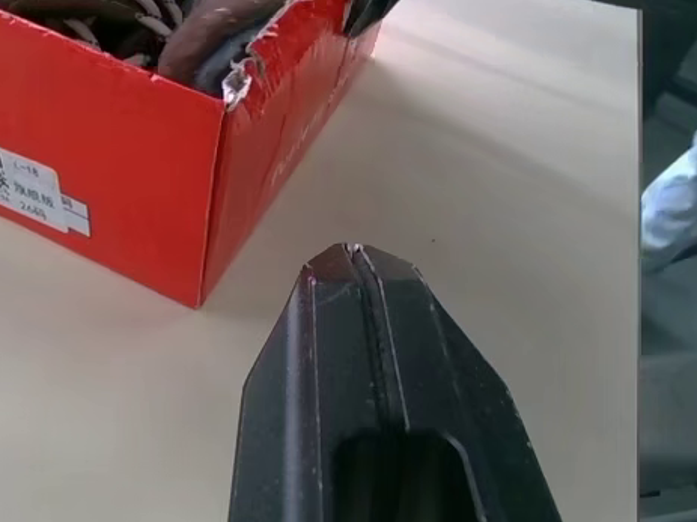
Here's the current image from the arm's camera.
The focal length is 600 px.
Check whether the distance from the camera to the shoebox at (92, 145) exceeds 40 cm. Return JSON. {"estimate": false}
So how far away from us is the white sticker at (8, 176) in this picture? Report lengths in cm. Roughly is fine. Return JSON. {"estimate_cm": 18}
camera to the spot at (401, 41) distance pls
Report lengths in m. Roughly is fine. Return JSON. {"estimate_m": 0.32}
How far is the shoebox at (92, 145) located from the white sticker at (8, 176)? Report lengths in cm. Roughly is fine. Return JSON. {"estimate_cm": 4}
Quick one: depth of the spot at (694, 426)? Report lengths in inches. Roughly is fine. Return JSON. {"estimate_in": 15}
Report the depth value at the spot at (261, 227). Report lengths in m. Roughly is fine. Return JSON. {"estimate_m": 0.22}
